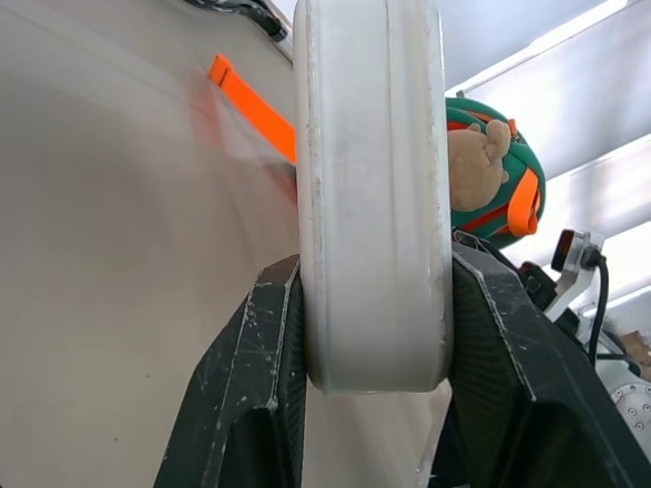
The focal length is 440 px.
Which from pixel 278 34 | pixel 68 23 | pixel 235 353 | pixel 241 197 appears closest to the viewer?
pixel 235 353

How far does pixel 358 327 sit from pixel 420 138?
0.039 metres

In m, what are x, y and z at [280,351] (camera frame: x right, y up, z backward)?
(-0.007, -0.016, -0.065)

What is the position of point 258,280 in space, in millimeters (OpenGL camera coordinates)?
(-13, -7, -84)

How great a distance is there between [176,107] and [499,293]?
0.285 metres

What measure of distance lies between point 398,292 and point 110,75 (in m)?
0.240

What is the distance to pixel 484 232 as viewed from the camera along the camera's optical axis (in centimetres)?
38.1

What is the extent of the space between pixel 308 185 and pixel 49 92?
179 millimetres

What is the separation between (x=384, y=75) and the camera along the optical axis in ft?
0.287

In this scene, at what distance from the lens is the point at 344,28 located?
0.293ft

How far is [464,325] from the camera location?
0.078m

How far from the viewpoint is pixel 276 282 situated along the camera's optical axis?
0.082 meters

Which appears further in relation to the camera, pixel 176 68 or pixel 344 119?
pixel 176 68

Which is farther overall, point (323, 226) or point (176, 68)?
point (176, 68)

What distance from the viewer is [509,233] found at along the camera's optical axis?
0.381 meters

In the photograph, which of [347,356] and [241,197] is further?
[241,197]

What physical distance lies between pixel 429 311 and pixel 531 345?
22 mm

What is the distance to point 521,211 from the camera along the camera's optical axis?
1.191 feet

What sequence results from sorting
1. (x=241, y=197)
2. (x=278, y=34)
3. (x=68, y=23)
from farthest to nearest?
(x=278, y=34) → (x=241, y=197) → (x=68, y=23)

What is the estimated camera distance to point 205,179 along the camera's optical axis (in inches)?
11.54

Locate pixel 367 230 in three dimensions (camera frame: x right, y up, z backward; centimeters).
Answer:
(0.8, 0.3, -8.2)

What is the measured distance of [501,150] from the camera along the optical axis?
0.345m
